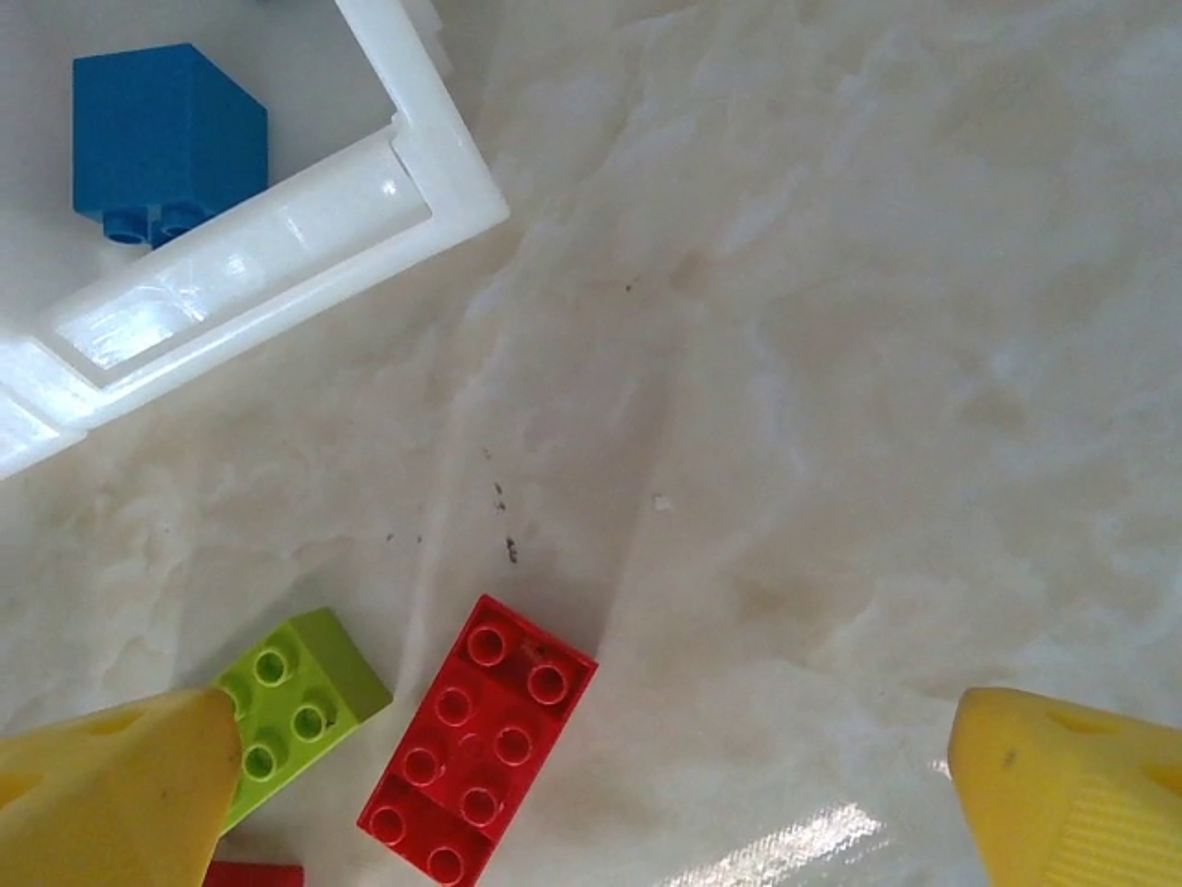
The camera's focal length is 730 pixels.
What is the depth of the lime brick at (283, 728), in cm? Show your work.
Physical span: about 3.0 cm
Opposite edges: (234, 666), (311, 763)
Span in pixels = sqrt((311 - 234)^2 + (763 - 666)^2) = 124 px
Depth = focal length * physical span / span in pixels = 730 * 3.0 / 124 = 17.7 cm
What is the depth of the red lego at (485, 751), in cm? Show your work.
Physical span: about 3.1 cm
Opposite edges: (417, 713), (533, 778)
Span in pixels = sqrt((533 - 417)^2 + (778 - 713)^2) = 133 px
Depth = focal length * physical span / span in pixels = 730 * 3.1 / 133 = 17.0 cm
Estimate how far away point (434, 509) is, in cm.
19.1
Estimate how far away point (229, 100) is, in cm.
18.5
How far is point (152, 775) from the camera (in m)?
0.077
